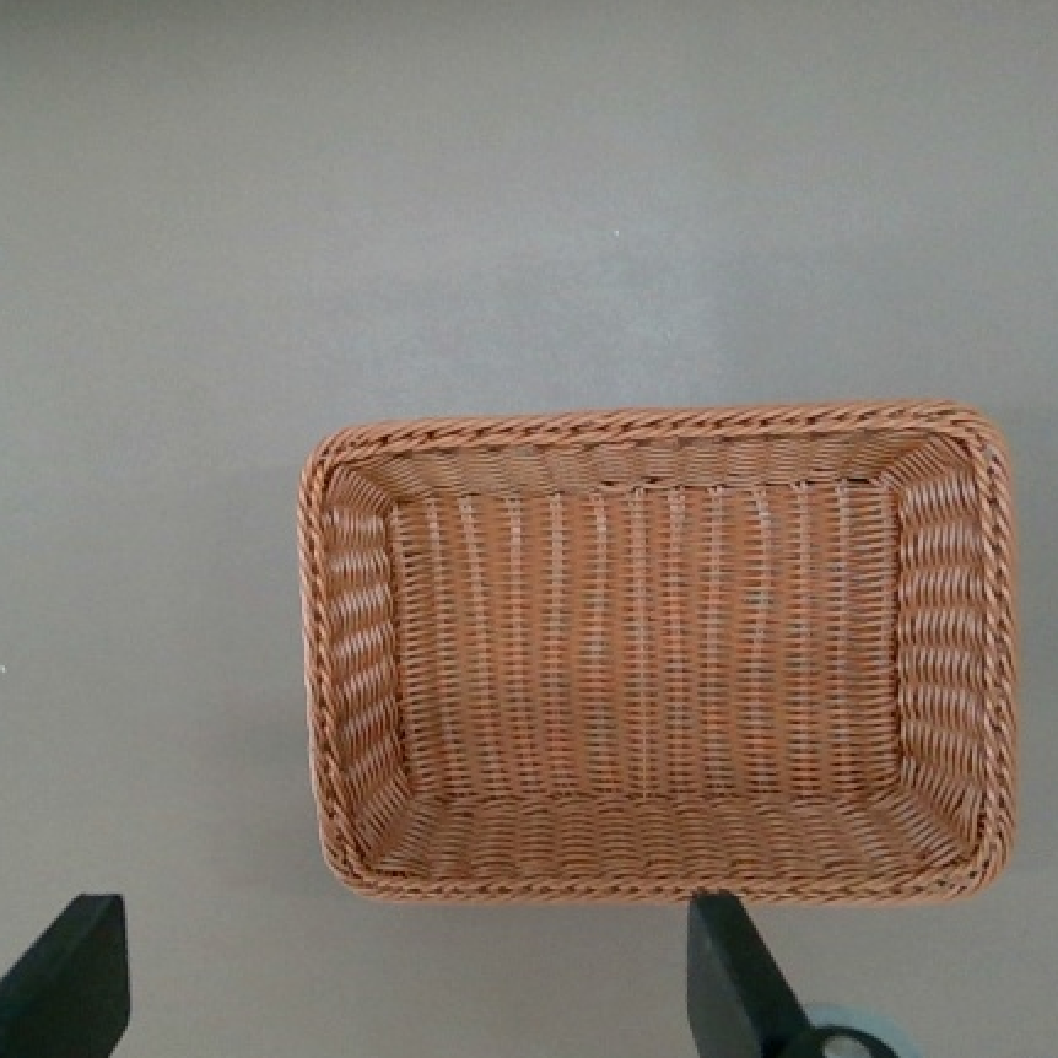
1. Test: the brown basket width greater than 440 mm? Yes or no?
No.
